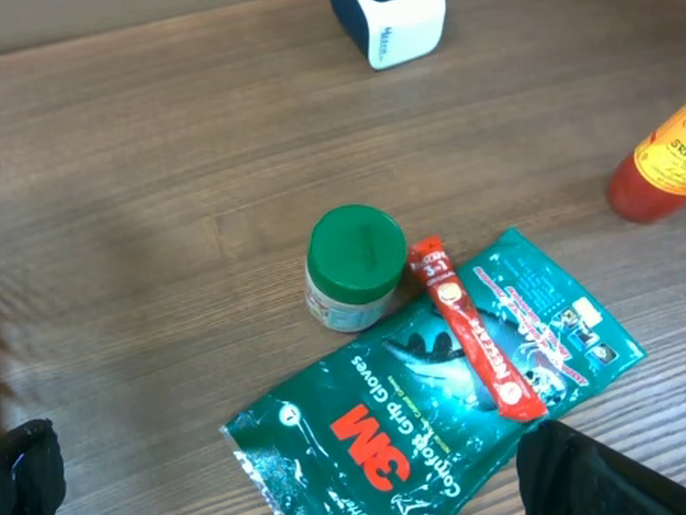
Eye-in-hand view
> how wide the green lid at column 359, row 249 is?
6.2 cm
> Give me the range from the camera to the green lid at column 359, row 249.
32.7 cm
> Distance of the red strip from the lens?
34.2 cm
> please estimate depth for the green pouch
32.0 cm
